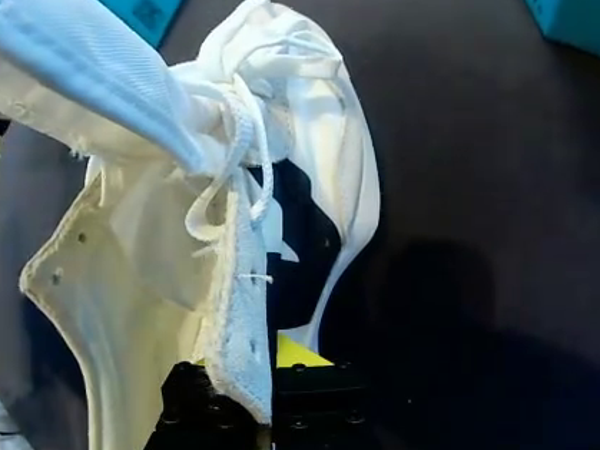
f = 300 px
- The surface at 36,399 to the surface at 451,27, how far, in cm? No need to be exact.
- 66 centimeters.
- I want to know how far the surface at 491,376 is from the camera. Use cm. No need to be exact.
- 14 centimeters.
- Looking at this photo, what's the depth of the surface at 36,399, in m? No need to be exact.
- 0.26 meters.
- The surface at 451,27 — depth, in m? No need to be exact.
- 0.19 meters.
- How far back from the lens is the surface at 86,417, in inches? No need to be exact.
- 9 inches.
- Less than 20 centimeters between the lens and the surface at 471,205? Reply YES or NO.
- YES.
